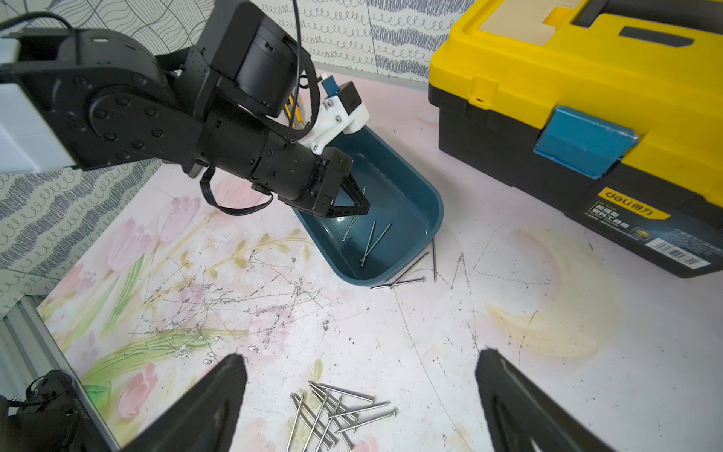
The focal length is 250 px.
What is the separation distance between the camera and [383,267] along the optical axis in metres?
0.364

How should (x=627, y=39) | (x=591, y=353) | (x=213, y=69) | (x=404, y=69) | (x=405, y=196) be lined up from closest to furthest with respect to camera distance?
(x=213, y=69), (x=627, y=39), (x=591, y=353), (x=405, y=196), (x=404, y=69)

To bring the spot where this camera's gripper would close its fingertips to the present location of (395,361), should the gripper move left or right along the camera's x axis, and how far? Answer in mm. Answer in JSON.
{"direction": "right", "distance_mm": 46}

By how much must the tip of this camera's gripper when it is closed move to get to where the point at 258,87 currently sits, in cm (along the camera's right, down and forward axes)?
(-7.9, -14.9, 10.4)

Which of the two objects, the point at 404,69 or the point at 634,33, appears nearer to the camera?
the point at 634,33

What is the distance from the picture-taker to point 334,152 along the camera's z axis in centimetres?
25.5

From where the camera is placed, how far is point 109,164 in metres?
0.167

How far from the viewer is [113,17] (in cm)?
47.6

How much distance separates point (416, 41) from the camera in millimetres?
470

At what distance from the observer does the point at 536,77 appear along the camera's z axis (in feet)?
0.779

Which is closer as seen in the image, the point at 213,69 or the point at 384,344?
the point at 213,69

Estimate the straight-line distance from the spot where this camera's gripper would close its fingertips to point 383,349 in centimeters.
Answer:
25.3

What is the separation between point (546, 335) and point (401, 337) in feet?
0.547

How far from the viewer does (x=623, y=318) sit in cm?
28.3

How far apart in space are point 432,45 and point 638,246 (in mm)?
410

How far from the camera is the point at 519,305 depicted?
31.1cm

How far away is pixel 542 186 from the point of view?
1.080 ft

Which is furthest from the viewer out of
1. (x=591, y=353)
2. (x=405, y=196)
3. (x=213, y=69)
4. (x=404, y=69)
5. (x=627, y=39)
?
(x=404, y=69)

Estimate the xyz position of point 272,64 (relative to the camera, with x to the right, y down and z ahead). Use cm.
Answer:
(-6.6, -11.2, 19.6)

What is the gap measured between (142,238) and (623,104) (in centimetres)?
71.8

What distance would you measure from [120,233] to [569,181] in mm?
772

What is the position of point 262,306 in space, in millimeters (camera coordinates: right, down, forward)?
(-145, 122, 385)

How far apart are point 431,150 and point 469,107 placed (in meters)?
0.131

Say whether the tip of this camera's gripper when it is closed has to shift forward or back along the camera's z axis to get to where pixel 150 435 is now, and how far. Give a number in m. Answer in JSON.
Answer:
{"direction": "back", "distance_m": 0.035}

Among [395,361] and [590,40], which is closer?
[590,40]

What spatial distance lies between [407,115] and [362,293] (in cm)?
32.0

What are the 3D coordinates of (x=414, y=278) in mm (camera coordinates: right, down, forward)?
(78, 75, 353)
